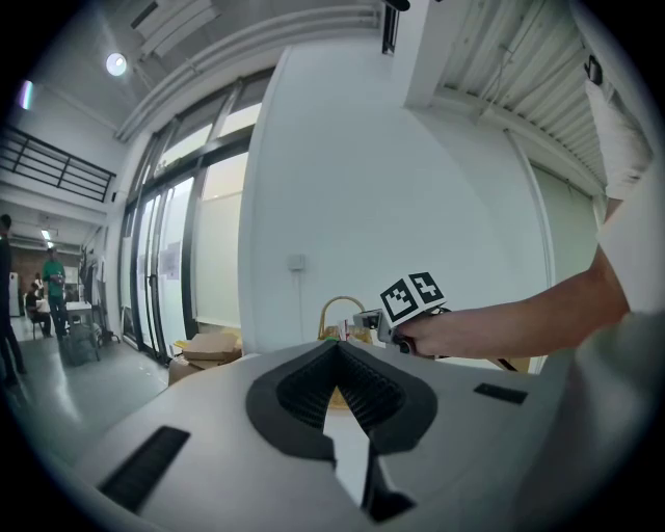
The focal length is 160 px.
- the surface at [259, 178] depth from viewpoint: 904 mm
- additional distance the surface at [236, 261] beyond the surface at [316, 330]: 443 mm
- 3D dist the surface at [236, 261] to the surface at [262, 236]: 594 mm
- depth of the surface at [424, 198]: 810 mm
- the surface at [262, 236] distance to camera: 870 mm
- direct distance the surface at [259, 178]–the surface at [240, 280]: 669 mm
